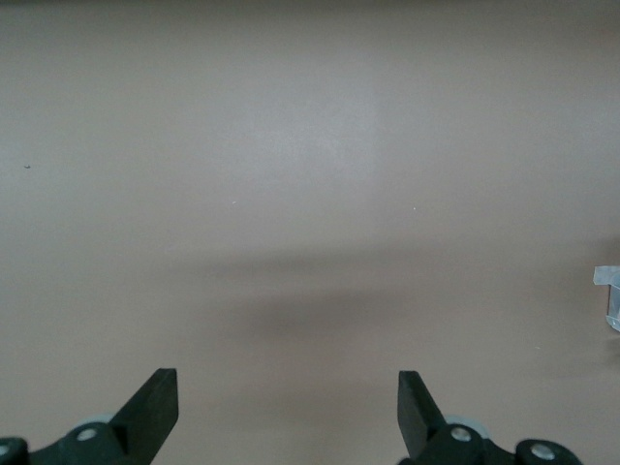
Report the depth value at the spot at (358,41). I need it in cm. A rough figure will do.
about 54 cm
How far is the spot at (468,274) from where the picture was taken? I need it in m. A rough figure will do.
about 0.59 m
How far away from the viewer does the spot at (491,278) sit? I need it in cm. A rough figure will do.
about 59 cm
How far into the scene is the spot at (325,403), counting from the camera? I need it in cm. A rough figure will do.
about 61 cm
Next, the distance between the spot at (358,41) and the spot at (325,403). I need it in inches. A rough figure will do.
about 22 in
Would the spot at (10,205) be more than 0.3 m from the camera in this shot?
yes
